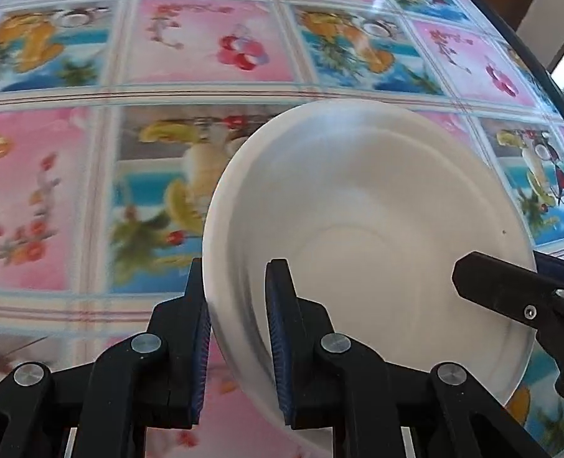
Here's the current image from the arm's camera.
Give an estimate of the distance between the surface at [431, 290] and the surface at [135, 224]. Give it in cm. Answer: 15.1 cm
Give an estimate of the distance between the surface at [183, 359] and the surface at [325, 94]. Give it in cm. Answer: 23.4 cm
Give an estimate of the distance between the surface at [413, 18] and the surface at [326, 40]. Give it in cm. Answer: 14.6 cm
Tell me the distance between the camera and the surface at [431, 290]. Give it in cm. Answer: 16.3 cm
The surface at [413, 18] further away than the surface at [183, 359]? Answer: Yes
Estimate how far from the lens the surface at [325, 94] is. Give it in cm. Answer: 26.8 cm
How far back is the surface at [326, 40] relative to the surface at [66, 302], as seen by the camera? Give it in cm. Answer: 14.3 cm
